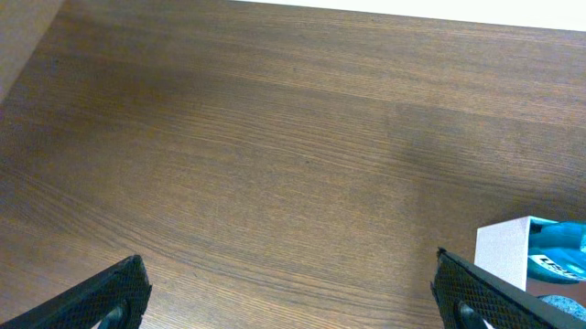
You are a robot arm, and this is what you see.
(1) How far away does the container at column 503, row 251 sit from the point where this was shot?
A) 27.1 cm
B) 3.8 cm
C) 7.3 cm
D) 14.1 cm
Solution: A
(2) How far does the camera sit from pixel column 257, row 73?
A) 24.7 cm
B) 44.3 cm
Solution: B
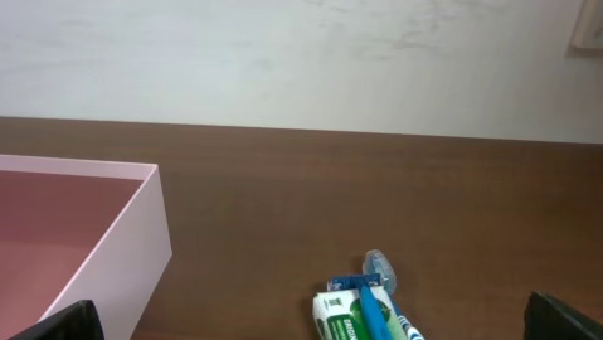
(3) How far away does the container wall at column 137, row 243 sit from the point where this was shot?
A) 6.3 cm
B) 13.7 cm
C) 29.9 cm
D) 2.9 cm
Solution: C
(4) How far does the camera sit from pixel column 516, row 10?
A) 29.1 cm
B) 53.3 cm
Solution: B
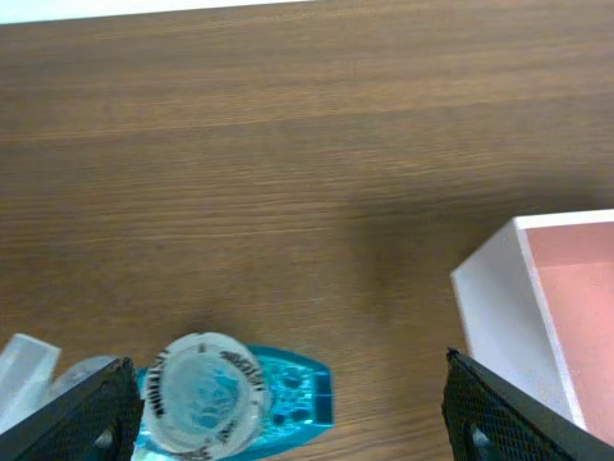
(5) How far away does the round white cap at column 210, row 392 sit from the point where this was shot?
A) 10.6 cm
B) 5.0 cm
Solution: A
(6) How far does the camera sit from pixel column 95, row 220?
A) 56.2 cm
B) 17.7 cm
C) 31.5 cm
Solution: C
